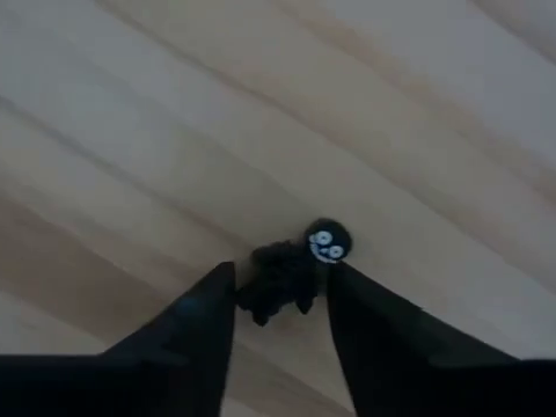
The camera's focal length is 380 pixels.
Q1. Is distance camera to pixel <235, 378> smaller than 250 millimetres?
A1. Yes

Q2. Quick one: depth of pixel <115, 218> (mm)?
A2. Around 108 millimetres

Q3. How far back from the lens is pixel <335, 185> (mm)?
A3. Around 112 millimetres

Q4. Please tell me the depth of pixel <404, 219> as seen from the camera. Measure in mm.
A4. Around 114 millimetres

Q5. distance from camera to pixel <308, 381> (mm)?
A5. Around 118 millimetres

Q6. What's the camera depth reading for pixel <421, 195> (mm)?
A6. Around 114 millimetres

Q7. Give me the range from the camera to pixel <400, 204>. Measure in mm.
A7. Around 114 millimetres

